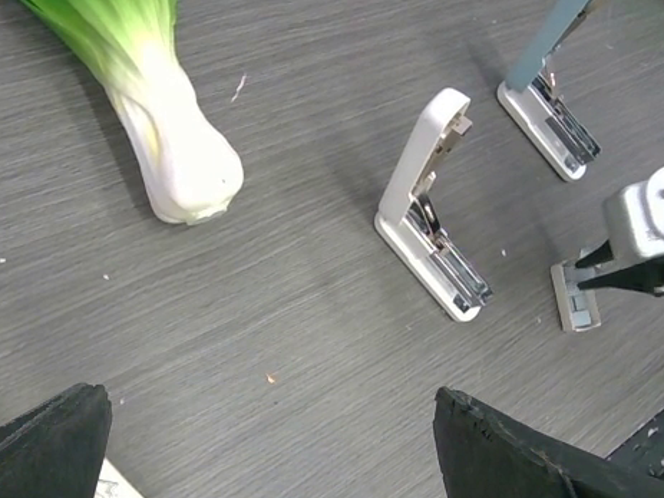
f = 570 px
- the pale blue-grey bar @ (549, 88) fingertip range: 0.425 metres
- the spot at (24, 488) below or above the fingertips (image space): below
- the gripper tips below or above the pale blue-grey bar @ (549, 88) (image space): below
